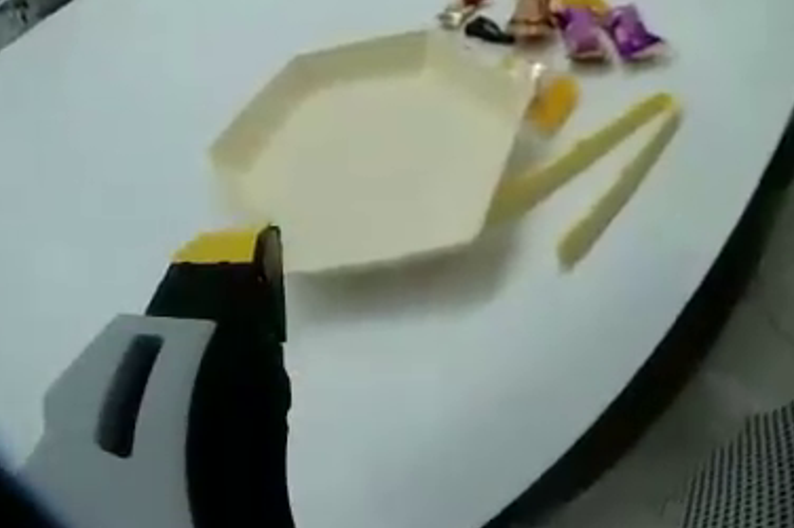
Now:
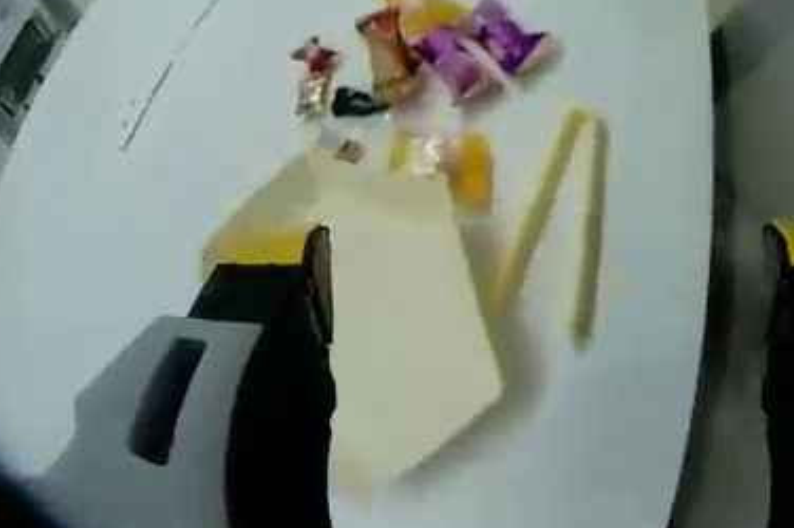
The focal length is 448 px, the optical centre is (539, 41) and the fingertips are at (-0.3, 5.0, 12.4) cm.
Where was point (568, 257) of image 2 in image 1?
[593, 192]
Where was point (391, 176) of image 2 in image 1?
[491, 71]
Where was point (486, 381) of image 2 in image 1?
[470, 228]
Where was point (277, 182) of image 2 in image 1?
[394, 40]
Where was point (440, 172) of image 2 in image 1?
[531, 84]
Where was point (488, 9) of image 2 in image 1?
[627, 9]
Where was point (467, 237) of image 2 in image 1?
[518, 141]
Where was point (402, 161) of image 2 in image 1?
[505, 66]
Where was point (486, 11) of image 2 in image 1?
[625, 10]
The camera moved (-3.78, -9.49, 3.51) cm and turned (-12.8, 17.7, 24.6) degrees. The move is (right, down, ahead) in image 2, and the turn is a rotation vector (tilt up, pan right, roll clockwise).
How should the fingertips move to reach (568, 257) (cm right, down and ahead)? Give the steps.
Match in image 1: (593, 192)
Lens distortion: too large to triangulate
Depth ~ 22.9 cm
Right of the camera ~ 1.6 cm
Down from the camera ~ 12.0 cm
From the fingertips = (right, down, depth) - fingertips = (1.6, 12.0, 22.9) - (-0.3, 5.0, 12.4) = (1.9, 7.0, 10.5) cm
Between the fingers? no
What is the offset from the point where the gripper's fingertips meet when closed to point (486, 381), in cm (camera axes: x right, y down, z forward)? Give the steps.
Match in image 1: (470, 228)
Lens distortion: too large to triangulate
Depth ~ 16.5 cm
Right of the camera ~ -2.5 cm
Down from the camera ~ 16.0 cm
From the fingertips = (right, down, depth) - fingertips = (-2.5, 16.0, 16.5) - (-0.3, 5.0, 12.4) = (-2.2, 11.0, 4.1) cm
Between the fingers? no
